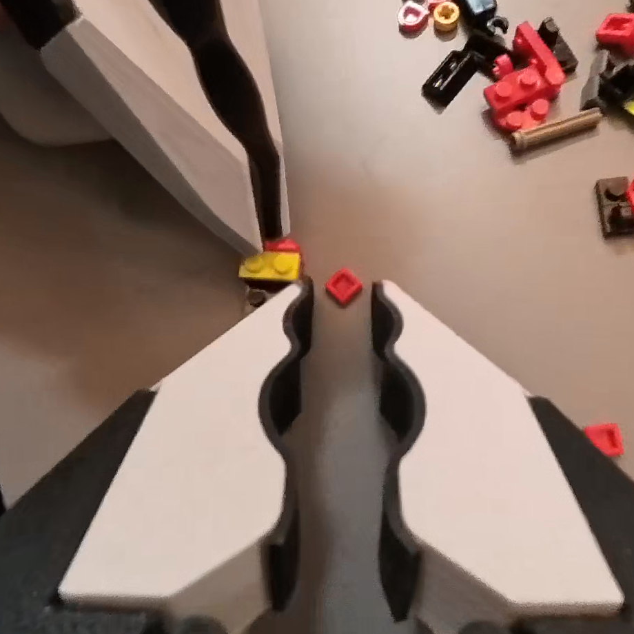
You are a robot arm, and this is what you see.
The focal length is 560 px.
Depth-wise, which is further back, the spot at pixel [11, 577] or the spot at pixel [280, 274]? Answer in a sentence.
It would be the spot at pixel [280, 274].

Please give distance of the spot at pixel [617, 488] from the spot at pixel [280, 274]. Tell me briefly.
Around 10.0 cm.

Compare the depth of the spot at pixel [617, 488] and the spot at pixel [207, 318]; which is closer to the camera? Tell me briefly.
The spot at pixel [617, 488], it seems.

nearer the camera? the spot at pixel [254, 130] or the spot at pixel [301, 241]
Answer in a sentence.
Pretty sure it's the spot at pixel [254, 130].

How far does the spot at pixel [239, 249] lie from the point of view of this shot? Answer in a sentence.
The camera is 14.8 cm from the spot at pixel [239, 249].

The spot at pixel [11, 577] from the spot at pixel [207, 318], distance? Answer in a sentence.
My estimate is 10.1 cm.

